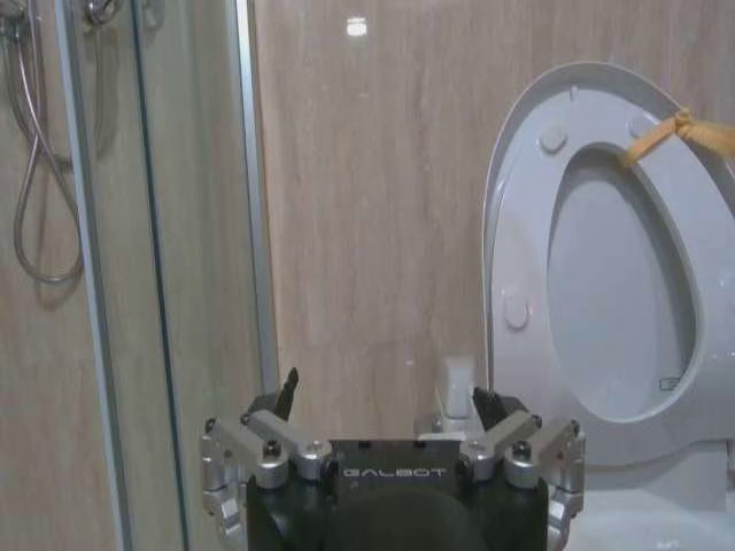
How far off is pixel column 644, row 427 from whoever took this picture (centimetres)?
Pixel column 644, row 427 sits about 50.3 cm away.

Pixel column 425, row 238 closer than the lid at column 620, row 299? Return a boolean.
false

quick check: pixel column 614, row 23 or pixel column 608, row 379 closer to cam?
The closer one is pixel column 608, row 379.

